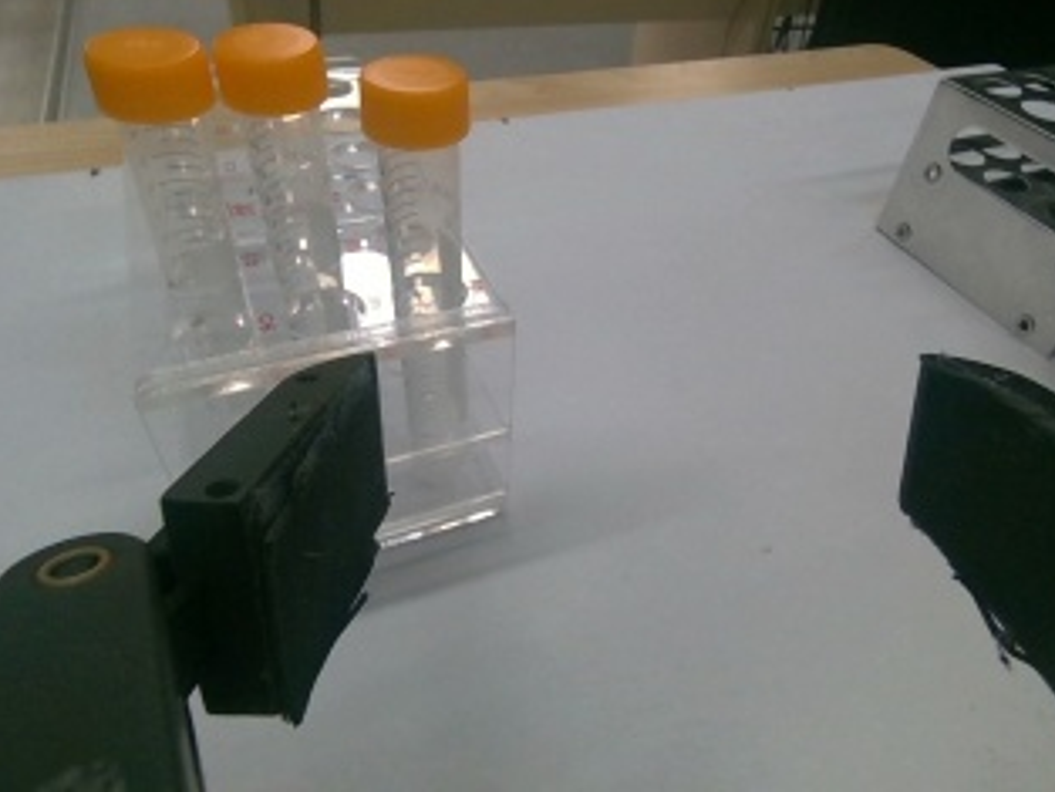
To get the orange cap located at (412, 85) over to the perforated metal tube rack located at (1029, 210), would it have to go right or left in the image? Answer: right
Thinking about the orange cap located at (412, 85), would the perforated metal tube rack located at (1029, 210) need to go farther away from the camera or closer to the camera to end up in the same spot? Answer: closer
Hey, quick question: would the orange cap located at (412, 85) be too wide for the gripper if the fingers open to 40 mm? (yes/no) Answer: no
